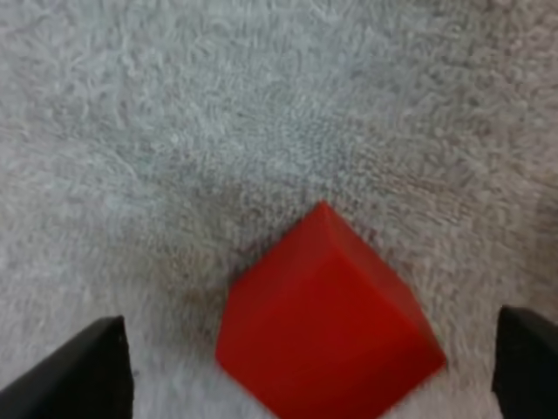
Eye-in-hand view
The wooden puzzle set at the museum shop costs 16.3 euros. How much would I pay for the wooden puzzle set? 16.3 euros
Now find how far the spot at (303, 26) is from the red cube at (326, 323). 7.6 cm
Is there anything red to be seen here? Yes, there is a red block in view.
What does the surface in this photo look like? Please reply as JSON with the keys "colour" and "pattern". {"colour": "grey", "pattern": "mottled"}
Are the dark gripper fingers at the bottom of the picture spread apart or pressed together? Spread apart
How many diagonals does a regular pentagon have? Five diagonals
